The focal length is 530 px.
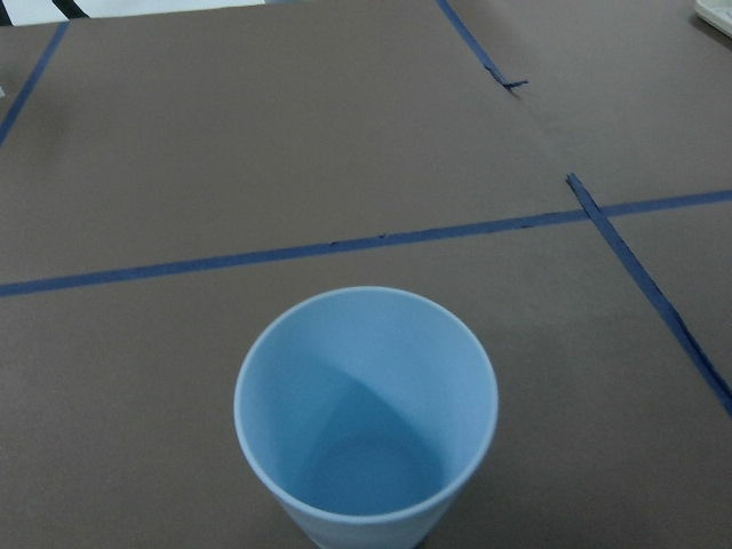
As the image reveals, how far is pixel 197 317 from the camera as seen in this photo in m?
0.284

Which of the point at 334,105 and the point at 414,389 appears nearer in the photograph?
the point at 414,389

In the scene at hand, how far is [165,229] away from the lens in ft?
1.088

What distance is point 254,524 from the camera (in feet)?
0.699

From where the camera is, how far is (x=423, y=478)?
0.709 feet

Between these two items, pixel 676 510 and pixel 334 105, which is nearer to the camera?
pixel 676 510

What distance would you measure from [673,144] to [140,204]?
376 mm

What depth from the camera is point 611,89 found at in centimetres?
44.0

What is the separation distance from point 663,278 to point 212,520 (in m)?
0.262

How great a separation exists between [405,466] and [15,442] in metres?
0.175

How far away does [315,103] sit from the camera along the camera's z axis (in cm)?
43.2

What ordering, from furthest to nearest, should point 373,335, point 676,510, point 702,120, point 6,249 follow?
1. point 702,120
2. point 6,249
3. point 676,510
4. point 373,335

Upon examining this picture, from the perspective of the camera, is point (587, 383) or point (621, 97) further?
point (621, 97)

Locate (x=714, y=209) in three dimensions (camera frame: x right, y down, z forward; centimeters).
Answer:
(22.0, -4.3, 33.6)

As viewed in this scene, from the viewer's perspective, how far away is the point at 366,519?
14.2 centimetres

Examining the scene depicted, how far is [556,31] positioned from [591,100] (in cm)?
13.2

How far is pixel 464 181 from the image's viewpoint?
0.360m

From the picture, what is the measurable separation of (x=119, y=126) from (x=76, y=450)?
10.69 inches

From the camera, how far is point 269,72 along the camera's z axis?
0.470 m

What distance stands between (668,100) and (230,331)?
0.388 metres

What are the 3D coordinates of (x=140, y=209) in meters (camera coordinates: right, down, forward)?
(-0.147, -0.044, 0.345)

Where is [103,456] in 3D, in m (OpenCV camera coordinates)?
(-0.115, 0.079, 0.233)

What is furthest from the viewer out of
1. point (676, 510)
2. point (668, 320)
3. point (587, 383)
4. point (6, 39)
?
point (6, 39)
